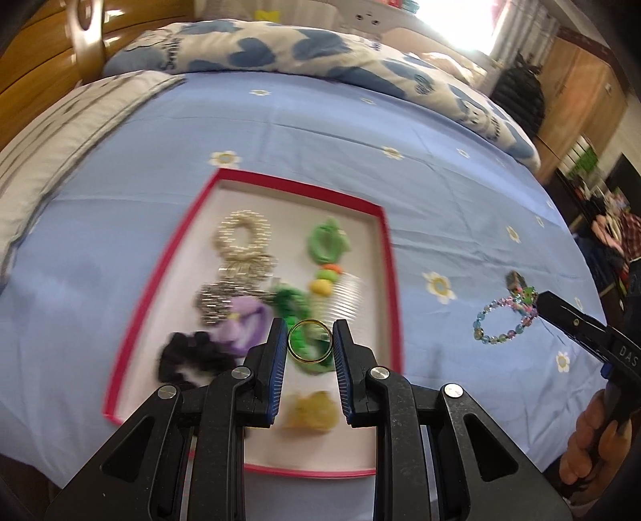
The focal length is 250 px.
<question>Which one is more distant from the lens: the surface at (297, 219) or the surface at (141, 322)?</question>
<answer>The surface at (297, 219)</answer>
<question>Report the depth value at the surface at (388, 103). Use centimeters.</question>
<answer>Approx. 64.5 centimeters</answer>
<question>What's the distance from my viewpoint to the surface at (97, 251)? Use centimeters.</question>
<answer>Approx. 19.8 centimeters</answer>
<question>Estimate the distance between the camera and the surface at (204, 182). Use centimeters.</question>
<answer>Approx. 28.9 centimeters</answer>
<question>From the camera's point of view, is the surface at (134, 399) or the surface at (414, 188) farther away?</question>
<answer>The surface at (414, 188)</answer>
